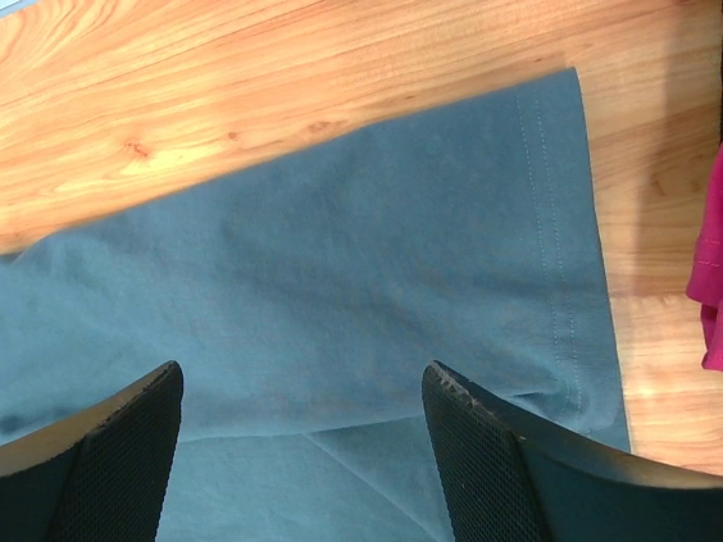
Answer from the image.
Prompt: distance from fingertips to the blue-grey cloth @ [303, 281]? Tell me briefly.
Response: The distance from the fingertips to the blue-grey cloth @ [303, 281] is 9.6 cm.

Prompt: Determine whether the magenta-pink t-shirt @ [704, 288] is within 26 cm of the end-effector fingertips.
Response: Yes

